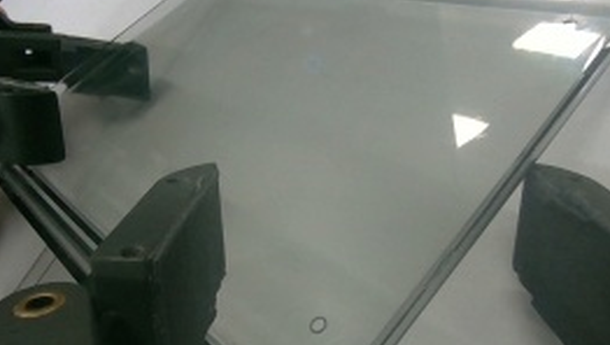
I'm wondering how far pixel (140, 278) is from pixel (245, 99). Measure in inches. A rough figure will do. 5 in
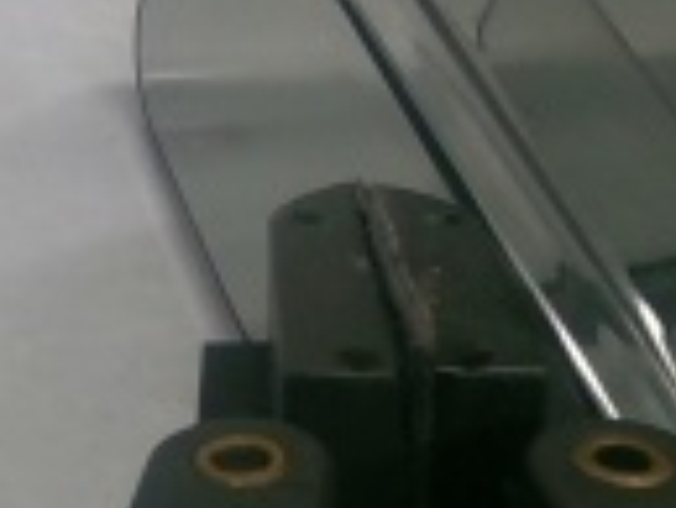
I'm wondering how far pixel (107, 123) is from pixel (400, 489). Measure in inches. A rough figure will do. 4 in
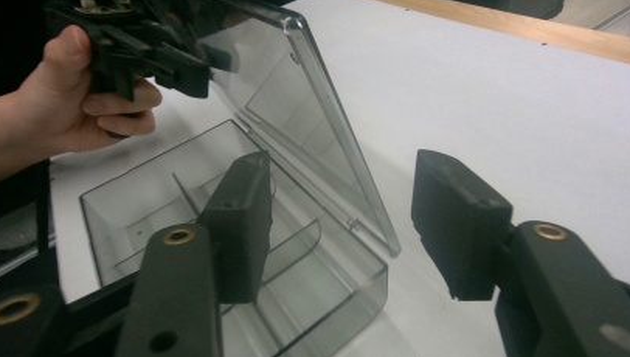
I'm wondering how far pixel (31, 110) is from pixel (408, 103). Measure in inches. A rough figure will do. 13 in
